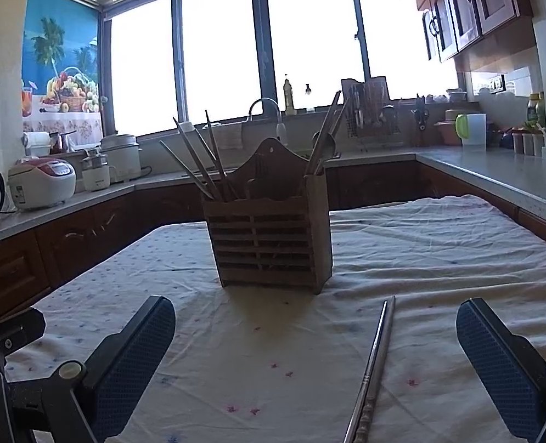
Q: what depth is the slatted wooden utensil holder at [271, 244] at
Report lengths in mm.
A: Approx. 404 millimeters.
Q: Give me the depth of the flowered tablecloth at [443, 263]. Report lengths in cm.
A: Approx. 40.2 centimeters.
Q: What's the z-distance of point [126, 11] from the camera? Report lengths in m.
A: Approx. 2.176 meters.
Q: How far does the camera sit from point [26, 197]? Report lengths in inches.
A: Approx. 47.5 inches.
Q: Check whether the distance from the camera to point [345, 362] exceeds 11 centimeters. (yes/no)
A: Yes.
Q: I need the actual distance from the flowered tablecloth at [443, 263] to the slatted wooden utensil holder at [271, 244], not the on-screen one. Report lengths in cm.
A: Approx. 22.6 centimeters.
